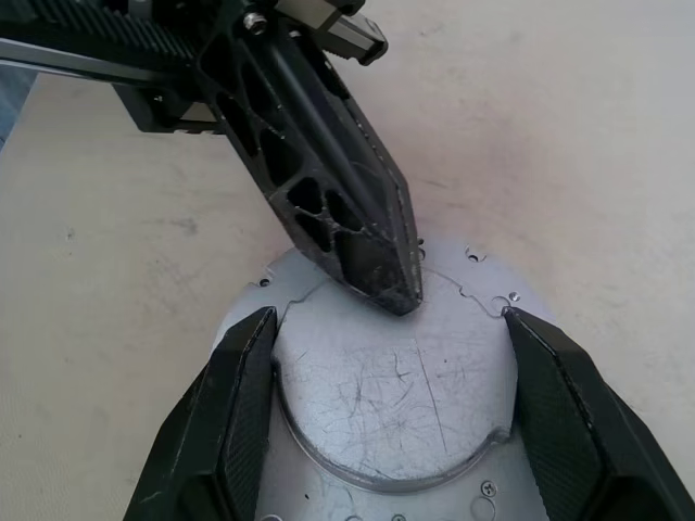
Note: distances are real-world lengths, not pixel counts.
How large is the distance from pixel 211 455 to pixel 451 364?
0.180ft

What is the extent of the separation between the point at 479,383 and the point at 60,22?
104 millimetres

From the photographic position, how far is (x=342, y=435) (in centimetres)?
8.9

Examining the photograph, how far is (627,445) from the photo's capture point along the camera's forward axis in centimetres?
6.4

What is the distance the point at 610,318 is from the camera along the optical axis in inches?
4.99

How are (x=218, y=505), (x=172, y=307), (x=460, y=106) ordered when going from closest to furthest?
(x=218, y=505) → (x=172, y=307) → (x=460, y=106)

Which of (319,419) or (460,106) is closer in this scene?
(319,419)

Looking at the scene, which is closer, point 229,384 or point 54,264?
point 229,384

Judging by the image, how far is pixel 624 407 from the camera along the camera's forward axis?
7.0 centimetres

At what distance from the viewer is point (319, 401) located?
9.3 cm

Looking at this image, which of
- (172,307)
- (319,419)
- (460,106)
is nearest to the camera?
(319,419)

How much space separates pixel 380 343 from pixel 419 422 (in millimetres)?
19

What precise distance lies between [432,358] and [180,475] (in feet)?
0.186

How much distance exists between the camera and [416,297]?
0.101 meters

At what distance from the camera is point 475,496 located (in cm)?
8.6

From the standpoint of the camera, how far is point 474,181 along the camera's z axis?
0.525ft

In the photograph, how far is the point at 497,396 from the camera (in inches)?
3.57

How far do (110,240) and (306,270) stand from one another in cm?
7.7

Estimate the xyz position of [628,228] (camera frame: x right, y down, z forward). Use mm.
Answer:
(98, -10, 144)

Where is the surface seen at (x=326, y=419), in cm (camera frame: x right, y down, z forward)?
(-0.3, 3.4, 9.1)

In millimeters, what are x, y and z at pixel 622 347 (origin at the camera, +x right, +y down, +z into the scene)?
(81, 26, 122)

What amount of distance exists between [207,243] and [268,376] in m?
0.065

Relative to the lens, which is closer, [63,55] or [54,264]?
[63,55]
